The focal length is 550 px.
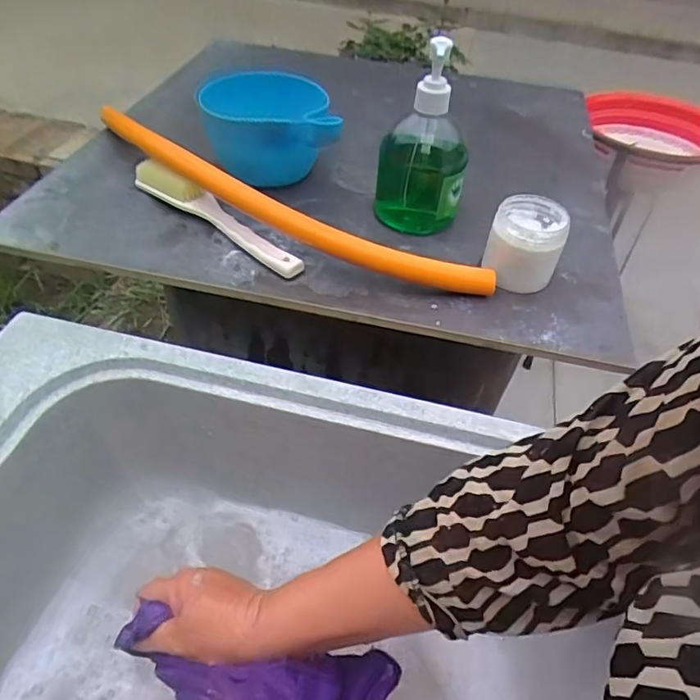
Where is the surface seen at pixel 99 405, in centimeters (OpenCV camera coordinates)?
(-22.0, 4.9, 48.2)

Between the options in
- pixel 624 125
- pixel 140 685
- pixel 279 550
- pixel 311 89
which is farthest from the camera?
pixel 624 125

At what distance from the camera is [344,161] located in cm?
65.2

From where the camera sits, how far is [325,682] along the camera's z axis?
351 millimetres

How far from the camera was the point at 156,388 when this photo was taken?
473mm

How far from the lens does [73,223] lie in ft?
1.754

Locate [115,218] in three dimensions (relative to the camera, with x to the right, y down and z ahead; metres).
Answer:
(-0.238, -0.133, 0.557)

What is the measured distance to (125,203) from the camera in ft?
1.892

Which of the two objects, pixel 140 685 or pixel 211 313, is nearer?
pixel 140 685

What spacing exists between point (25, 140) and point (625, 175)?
5.172 feet

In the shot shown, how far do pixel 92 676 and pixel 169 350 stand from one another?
0.276 m

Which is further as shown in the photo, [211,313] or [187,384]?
[211,313]

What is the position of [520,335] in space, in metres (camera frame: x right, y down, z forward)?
(0.145, -0.012, 0.466)

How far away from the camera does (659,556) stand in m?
0.261

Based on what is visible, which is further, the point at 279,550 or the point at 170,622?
the point at 279,550

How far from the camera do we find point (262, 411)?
0.465 meters

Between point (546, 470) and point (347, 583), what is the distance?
14.2 cm

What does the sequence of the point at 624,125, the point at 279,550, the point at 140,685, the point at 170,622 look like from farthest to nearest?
the point at 624,125, the point at 279,550, the point at 140,685, the point at 170,622

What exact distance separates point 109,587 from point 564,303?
489mm

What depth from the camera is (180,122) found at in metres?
0.822

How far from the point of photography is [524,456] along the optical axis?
313mm

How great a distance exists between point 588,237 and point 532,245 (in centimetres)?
16.1

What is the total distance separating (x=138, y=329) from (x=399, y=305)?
721mm
